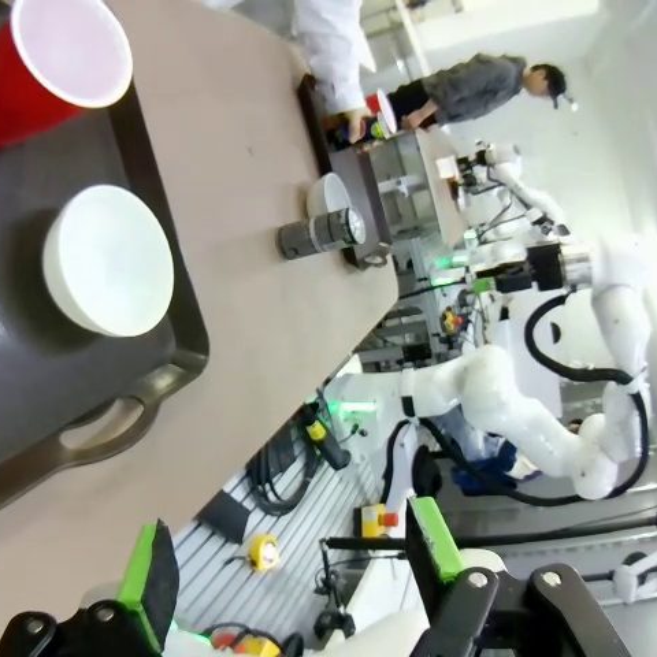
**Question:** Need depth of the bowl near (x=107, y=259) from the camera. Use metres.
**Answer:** around 0.335 m

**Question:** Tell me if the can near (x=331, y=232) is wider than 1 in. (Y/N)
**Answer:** Y

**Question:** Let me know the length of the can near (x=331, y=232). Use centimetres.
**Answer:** around 12.0 cm

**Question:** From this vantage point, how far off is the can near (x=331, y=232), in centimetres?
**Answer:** around 63.5 cm

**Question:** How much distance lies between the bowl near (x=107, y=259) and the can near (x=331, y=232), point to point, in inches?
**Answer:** around 14.5 in

